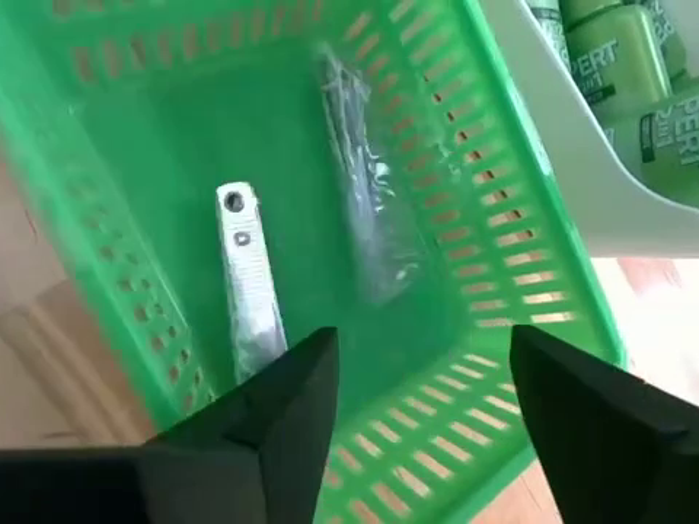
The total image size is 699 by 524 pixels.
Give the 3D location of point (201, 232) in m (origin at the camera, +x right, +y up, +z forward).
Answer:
(-0.043, 0.009, 0.142)

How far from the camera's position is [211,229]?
0.14 m

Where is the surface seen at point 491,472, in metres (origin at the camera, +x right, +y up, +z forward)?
(0.035, -0.052, 0.113)

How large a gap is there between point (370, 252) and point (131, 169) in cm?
7.5

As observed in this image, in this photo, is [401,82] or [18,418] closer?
[18,418]

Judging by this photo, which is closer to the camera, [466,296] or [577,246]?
[577,246]

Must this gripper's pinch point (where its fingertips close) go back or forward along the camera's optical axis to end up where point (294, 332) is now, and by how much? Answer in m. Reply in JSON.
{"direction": "forward", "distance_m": 0.043}

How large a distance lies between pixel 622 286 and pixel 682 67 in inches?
4.08

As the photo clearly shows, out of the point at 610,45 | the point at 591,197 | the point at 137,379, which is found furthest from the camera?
the point at 610,45

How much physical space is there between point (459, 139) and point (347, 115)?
38 millimetres

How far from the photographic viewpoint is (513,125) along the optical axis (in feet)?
0.41

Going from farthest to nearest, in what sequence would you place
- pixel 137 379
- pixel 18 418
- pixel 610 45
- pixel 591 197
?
pixel 610 45 > pixel 591 197 > pixel 18 418 > pixel 137 379

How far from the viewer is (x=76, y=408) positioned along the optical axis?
0.422ft

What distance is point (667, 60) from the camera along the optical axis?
0.20 meters

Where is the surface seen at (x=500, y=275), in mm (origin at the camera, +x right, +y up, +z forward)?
(49, -4, 150)

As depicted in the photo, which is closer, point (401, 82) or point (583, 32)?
point (401, 82)

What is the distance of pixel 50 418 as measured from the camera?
0.13 metres

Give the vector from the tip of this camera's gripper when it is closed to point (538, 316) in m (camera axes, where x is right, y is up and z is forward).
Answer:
(0.040, 0.001, 0.036)

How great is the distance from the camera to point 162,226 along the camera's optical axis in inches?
5.45

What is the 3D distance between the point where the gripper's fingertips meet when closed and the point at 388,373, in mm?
56

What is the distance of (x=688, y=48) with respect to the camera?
206 mm

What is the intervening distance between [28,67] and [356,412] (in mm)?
125

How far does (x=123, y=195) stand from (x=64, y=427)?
0.205 feet

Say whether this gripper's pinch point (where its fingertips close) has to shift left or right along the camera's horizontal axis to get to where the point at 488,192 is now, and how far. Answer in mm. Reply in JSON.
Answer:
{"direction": "right", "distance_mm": 23}

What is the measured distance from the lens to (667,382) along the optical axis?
0.718 ft

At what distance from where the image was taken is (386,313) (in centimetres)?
16.3

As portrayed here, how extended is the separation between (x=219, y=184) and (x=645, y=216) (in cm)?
13.1
